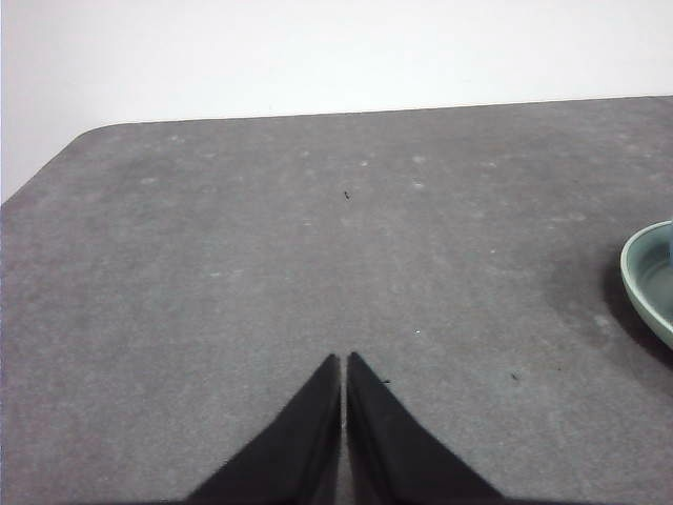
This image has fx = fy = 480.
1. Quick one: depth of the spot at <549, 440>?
24.0 cm
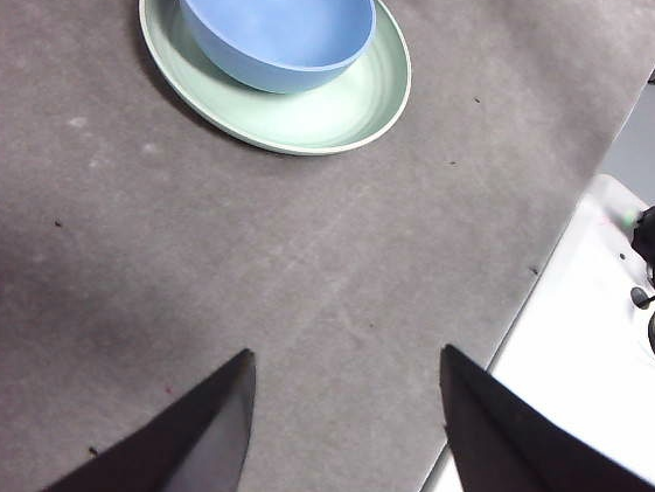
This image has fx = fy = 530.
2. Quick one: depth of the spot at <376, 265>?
36.4 cm
